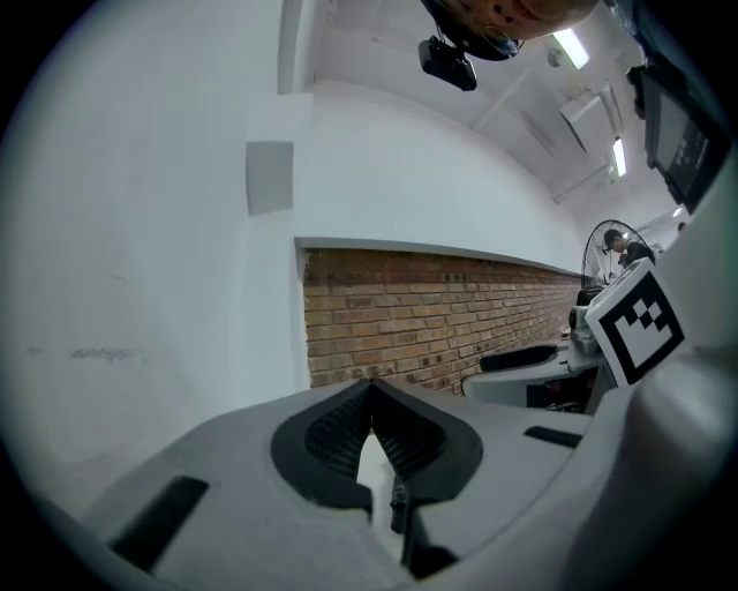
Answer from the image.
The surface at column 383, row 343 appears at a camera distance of 73.0 cm.
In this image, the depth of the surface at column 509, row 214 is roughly 108.4 cm.
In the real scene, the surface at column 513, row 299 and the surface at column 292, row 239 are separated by 145.9 cm, point to point.
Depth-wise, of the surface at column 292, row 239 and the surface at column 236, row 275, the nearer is the surface at column 236, row 275.
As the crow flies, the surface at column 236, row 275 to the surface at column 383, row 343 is 59.6 cm.
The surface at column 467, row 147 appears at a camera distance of 118.6 cm.
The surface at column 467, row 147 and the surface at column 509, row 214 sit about 75.8 cm from each other.
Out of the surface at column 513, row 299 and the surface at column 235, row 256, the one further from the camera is the surface at column 513, row 299.
